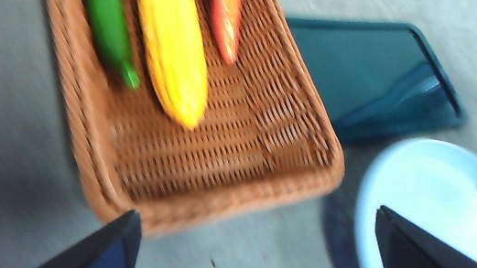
Please state the horizontal and vertical adjustment that aligns the gripper's axis with the yellow corn. I need it in centimetres. Round it. Answer in a sentence. -> Aiming the tool tip at the yellow corn without moving forward requires 7 centimeters to the left and 1 centimeter up.
Align with the plate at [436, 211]: left or right? Answer in a sentence. -> Relative to the end effector, the plate falls on the right.
Determine which is closer to the fingertips between the brown wicker basket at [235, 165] and the green vegetable. Answer in a sentence. -> The hand is nearer to either the brown wicker basket or the green vegetable, and that one is the brown wicker basket.
How far to go forward till I'm level with the yellow corn? I need it in centimetres. Round it. Answer in a sentence. -> In the gripper's forward direction, the gap from the tips to the yellow corn measures 21 centimeters.
lateral delta fingertips to the dark flat tray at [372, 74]
I need it in centimetres. Round it. Answer in a sentence. -> The side-to-side move that centers the gripper on the dark flat tray is 14 centimeters to the right.
